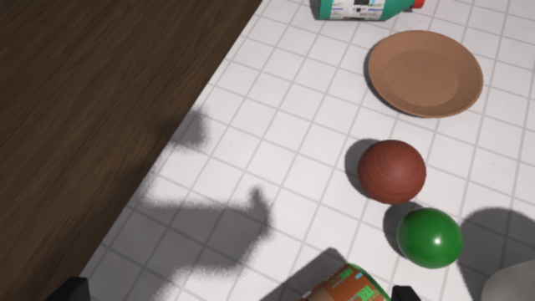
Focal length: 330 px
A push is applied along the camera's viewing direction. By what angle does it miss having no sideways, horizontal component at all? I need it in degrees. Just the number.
26

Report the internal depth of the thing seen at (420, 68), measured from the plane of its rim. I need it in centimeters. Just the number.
1.2

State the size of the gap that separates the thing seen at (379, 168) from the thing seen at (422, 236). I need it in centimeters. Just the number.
0.9

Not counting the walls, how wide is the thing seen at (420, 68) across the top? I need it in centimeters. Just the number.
13.3

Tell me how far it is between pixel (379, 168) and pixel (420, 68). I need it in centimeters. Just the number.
19.5

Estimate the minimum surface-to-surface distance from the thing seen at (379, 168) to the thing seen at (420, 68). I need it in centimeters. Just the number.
5.9

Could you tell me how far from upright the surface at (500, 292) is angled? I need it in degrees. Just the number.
3

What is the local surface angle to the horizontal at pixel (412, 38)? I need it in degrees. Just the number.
29

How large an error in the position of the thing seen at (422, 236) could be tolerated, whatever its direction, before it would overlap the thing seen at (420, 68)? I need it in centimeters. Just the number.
11.6

